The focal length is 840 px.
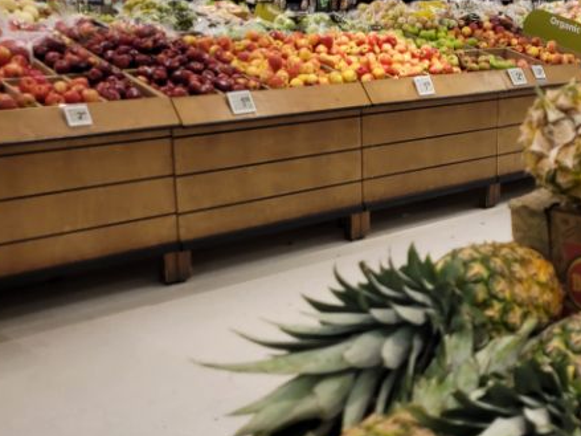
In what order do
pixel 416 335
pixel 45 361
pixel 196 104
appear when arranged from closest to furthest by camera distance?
1. pixel 416 335
2. pixel 45 361
3. pixel 196 104

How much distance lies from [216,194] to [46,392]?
1744 millimetres

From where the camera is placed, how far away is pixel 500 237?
5264 millimetres

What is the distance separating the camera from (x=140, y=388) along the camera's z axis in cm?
357

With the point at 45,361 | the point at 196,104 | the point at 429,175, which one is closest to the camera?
the point at 45,361

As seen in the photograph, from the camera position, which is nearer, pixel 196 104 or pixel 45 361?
pixel 45 361

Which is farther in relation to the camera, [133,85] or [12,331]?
[133,85]

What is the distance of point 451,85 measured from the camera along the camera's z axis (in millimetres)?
5963

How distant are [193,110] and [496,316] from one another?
356cm

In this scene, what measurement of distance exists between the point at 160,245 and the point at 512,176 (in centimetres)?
298

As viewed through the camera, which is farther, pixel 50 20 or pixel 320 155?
pixel 50 20

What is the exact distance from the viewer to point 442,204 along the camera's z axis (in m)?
6.46

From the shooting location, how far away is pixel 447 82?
5.96m

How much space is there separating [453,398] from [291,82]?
4.45 metres

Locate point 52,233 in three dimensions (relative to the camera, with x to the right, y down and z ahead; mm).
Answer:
(-1180, 78, 4520)

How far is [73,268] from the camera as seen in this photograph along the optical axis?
4.59 metres

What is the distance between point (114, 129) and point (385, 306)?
347cm

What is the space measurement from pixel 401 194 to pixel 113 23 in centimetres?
257

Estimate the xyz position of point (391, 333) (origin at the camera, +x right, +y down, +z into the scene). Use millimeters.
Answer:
(156, 178, 1300)

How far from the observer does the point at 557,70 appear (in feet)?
21.7

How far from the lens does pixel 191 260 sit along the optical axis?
5186 mm

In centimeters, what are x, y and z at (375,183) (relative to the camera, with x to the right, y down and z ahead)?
(57, -23, 570)

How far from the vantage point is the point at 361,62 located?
593 centimetres
